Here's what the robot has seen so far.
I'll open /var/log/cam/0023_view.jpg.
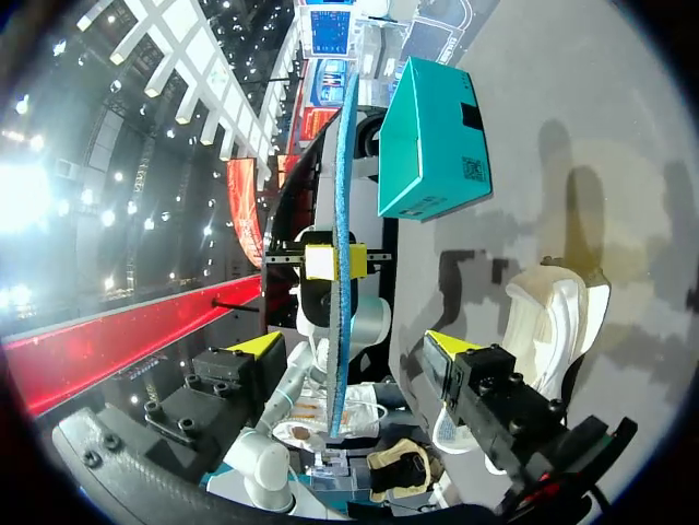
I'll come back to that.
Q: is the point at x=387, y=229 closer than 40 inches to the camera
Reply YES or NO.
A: NO
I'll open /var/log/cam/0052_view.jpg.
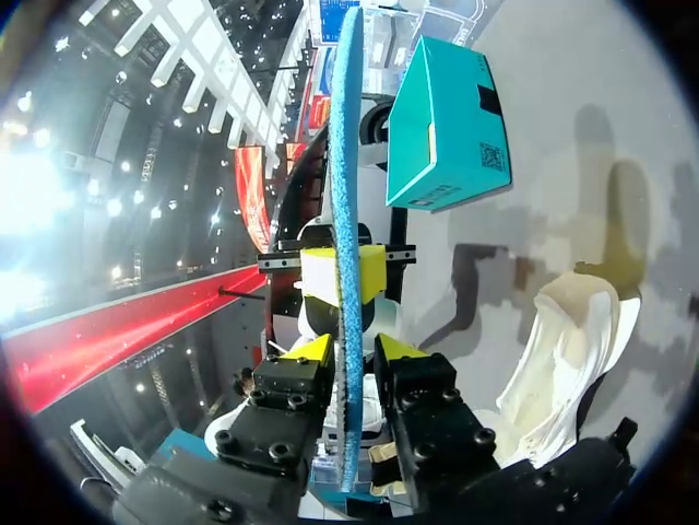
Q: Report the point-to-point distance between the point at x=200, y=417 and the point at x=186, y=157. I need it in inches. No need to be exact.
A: about 295 inches
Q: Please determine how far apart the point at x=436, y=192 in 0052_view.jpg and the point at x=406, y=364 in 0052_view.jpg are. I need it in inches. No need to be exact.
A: about 16 inches
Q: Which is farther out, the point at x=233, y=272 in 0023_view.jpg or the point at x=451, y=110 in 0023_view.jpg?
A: the point at x=233, y=272 in 0023_view.jpg
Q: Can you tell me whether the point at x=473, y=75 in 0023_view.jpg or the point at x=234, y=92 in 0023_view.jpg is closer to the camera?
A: the point at x=473, y=75 in 0023_view.jpg
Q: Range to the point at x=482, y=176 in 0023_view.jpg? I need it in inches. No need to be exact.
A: about 14 inches
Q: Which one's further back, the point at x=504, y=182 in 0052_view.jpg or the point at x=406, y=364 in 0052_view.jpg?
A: the point at x=504, y=182 in 0052_view.jpg
